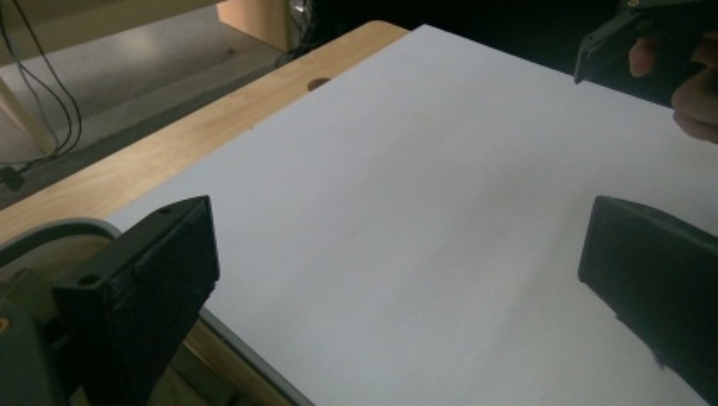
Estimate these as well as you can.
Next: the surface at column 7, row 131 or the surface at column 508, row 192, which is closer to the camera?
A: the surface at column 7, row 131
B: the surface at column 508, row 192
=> B
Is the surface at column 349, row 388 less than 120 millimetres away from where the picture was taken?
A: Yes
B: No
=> B
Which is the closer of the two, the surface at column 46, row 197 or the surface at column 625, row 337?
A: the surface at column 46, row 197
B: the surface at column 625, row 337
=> B
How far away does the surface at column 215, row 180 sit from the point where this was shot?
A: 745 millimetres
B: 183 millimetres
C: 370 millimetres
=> C
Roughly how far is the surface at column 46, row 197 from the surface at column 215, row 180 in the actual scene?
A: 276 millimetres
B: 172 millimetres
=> B
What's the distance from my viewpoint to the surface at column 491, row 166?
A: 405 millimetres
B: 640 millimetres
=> A
